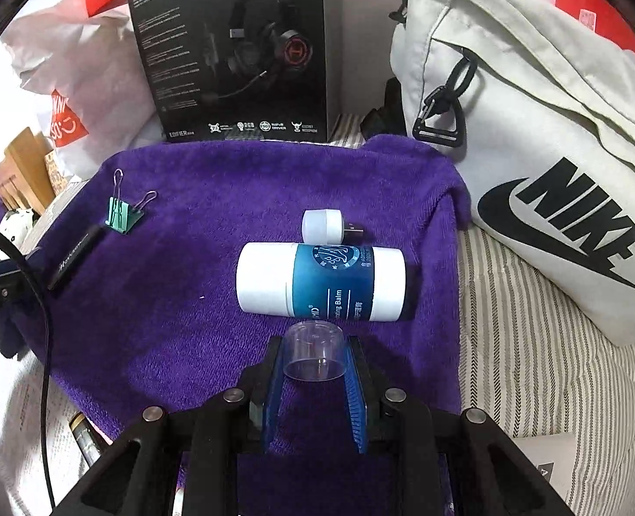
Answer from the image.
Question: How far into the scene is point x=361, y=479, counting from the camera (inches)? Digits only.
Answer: 3.4

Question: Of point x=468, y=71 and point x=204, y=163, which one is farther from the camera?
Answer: point x=204, y=163

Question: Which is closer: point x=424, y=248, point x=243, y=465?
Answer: point x=243, y=465

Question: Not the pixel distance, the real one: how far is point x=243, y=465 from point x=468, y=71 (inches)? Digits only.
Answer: 9.0

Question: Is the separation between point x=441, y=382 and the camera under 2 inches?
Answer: No.

